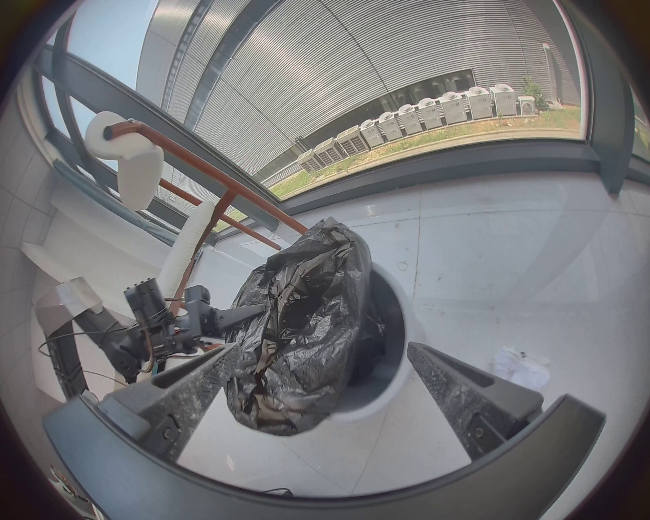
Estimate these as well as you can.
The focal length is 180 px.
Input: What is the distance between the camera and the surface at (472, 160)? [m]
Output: About 0.361 m.
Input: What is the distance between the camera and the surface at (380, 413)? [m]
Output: About 0.319 m.
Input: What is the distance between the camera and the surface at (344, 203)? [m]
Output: About 0.709 m.
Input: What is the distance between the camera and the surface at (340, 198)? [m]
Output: About 0.700 m.
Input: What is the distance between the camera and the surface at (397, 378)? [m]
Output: About 0.155 m.
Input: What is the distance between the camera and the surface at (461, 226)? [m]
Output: About 0.381 m.
